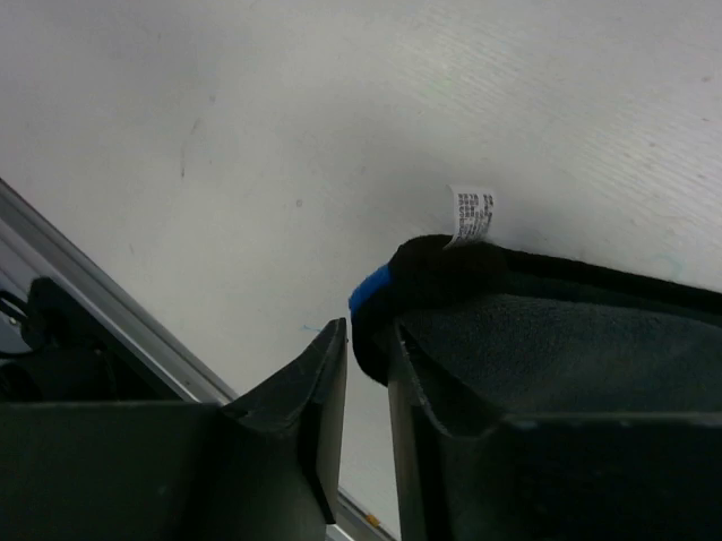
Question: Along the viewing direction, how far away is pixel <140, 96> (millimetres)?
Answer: The estimated depth of pixel <140, 96> from the camera is 320 mm.

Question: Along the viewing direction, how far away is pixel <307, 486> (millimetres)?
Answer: The estimated depth of pixel <307, 486> from the camera is 83 mm.

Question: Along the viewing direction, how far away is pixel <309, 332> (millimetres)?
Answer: The estimated depth of pixel <309, 332> from the camera is 290 mm.

